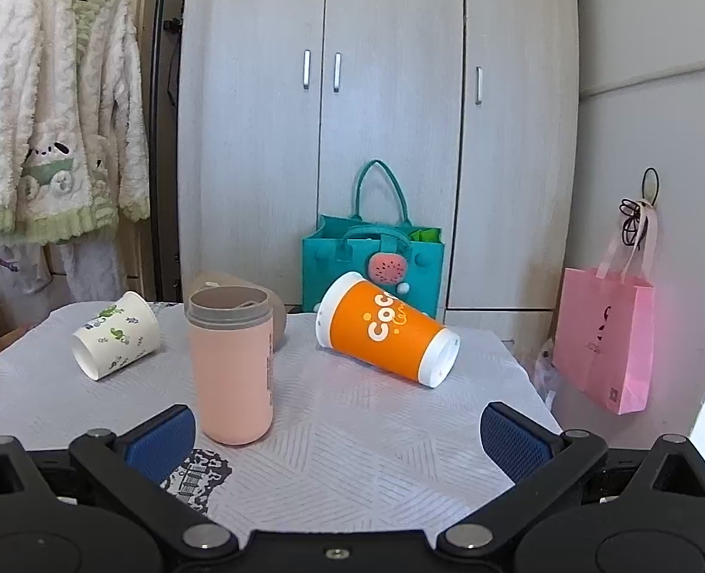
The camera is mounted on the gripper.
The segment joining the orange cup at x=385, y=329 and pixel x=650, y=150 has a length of 807 mm.
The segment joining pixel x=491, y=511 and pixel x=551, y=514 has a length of 11 mm.
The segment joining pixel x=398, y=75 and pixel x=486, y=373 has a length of 818 mm.
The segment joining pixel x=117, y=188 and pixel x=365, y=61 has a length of 683 mm.
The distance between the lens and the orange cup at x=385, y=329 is 437 mm.
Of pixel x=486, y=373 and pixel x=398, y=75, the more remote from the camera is pixel x=398, y=75.
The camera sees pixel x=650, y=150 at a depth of 795 mm.
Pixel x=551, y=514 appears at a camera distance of 60 mm.
